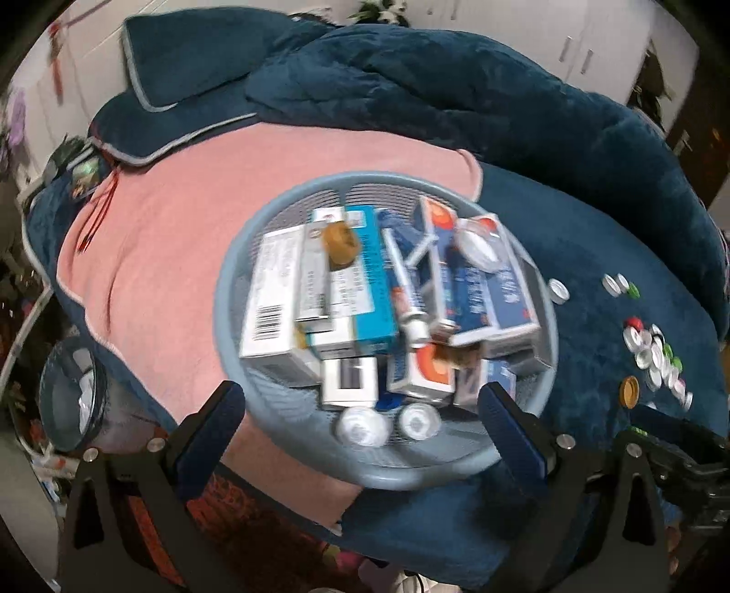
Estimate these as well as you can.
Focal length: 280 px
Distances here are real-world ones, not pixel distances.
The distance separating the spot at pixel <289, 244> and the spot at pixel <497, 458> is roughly 8 in.
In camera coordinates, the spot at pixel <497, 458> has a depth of 5 in.
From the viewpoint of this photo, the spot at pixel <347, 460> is 5 in away.
